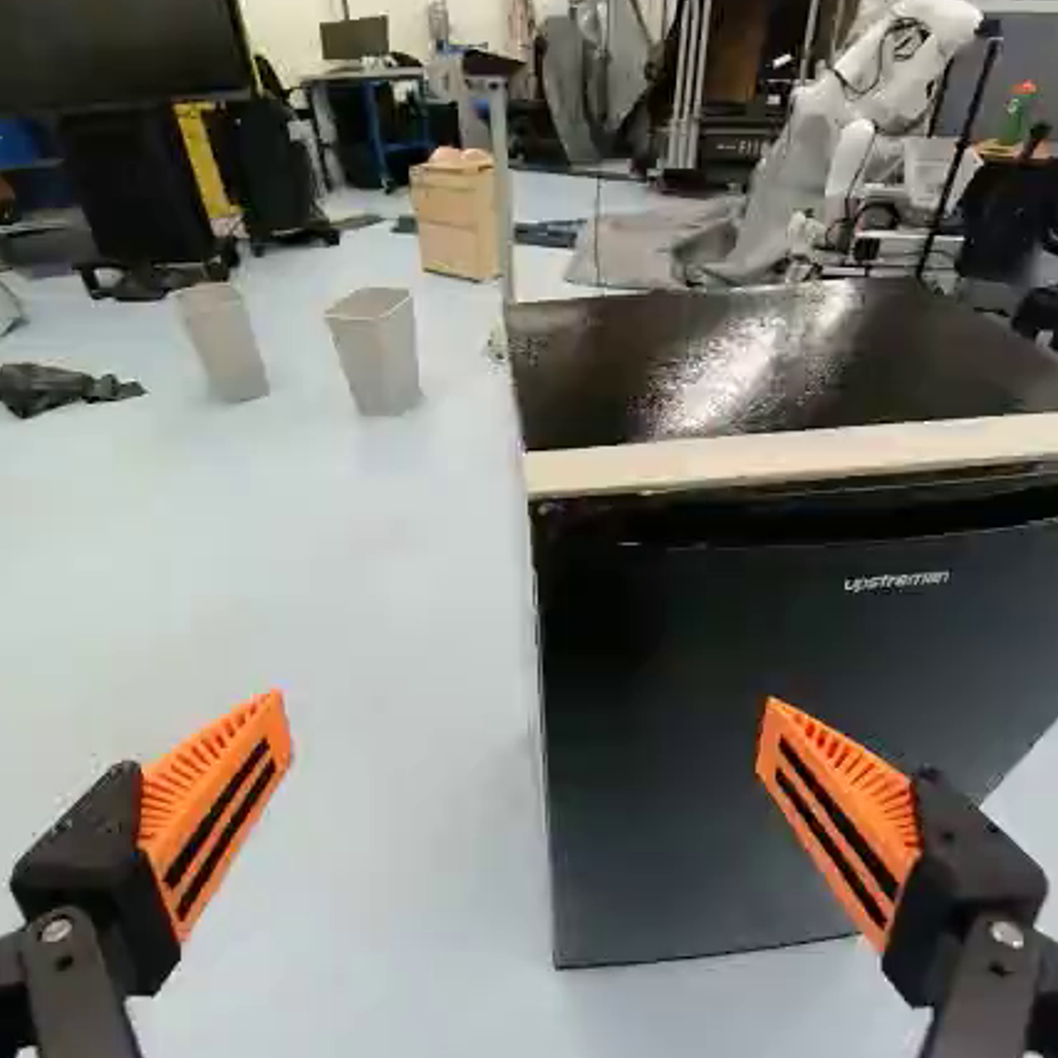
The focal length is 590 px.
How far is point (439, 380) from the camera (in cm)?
260.7
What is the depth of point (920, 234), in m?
2.041
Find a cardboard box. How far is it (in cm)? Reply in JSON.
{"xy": [454, 196], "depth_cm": 329.9}
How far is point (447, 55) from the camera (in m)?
6.394
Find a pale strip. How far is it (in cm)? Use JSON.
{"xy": [781, 457], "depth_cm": 38.5}
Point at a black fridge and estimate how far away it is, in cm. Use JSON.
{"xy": [930, 603], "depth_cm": 41.1}
